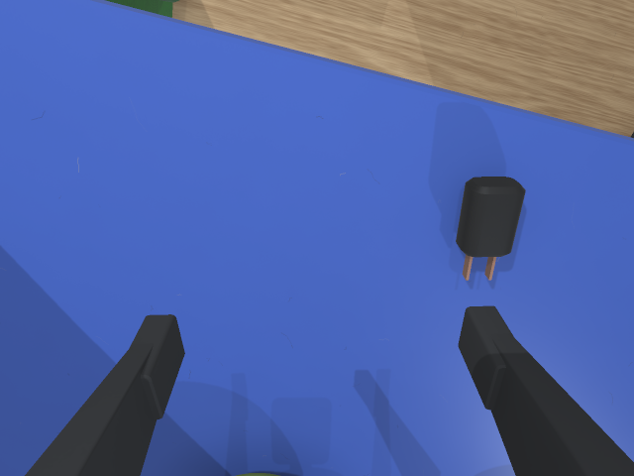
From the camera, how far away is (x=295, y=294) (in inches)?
9.63

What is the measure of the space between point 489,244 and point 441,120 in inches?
2.63

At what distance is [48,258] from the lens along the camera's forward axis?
232mm

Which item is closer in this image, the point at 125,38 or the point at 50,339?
the point at 125,38

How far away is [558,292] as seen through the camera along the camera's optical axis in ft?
0.805

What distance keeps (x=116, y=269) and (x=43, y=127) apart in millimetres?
83

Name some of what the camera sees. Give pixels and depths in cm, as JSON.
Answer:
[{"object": "charger", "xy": [488, 219], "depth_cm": 20.0}]

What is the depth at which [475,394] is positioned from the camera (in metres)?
0.285

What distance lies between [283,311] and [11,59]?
185 millimetres

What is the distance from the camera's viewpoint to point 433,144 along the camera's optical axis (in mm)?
203

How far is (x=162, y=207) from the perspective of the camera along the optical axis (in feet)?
0.716

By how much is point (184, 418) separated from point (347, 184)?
0.690 feet

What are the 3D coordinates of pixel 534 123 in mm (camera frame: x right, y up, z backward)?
(106, 56, -199)

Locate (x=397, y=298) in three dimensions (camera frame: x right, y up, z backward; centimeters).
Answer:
(4.9, -3.7, -24.7)

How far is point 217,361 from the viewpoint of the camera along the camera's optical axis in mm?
269

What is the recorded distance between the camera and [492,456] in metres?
0.316

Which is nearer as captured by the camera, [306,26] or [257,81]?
[257,81]

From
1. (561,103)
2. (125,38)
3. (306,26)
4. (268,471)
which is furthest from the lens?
(561,103)
